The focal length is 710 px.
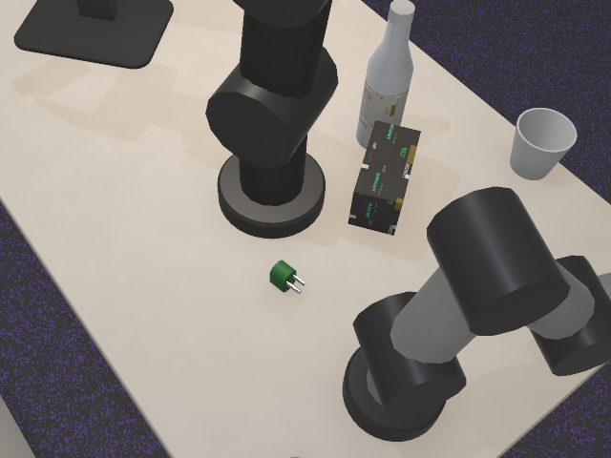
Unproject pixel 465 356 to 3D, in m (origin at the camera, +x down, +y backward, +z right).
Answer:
(0.152, -0.842, 0.191)

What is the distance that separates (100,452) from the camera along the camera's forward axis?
148.7 cm

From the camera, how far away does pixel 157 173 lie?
38.40 inches

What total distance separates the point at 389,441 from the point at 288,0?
473 millimetres

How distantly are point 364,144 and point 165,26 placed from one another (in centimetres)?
39.3

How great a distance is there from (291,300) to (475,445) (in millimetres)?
272

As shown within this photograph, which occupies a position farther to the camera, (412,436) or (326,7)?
(412,436)

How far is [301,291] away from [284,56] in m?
0.298

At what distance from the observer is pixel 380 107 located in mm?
945

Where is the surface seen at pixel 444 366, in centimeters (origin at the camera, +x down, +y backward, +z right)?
(13.2, -67.3, 13.2)

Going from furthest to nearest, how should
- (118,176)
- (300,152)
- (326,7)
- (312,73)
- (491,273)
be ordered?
(118,176) > (300,152) > (312,73) > (326,7) > (491,273)

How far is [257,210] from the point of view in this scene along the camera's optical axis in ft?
2.969

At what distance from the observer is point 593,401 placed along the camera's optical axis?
161.1cm

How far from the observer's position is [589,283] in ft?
2.351

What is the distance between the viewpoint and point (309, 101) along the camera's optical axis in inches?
30.46

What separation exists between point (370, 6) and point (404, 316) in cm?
190.2

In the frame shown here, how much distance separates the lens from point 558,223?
0.962 m

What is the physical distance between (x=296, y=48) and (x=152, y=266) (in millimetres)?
352

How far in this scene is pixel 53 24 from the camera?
3.684 ft

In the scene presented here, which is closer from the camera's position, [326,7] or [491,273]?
[491,273]

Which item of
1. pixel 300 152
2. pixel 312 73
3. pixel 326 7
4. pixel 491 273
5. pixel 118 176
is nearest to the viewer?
pixel 491 273

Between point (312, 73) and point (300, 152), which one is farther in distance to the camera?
point (300, 152)

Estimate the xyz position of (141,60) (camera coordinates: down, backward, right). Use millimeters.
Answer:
(-260, -1087, -252)
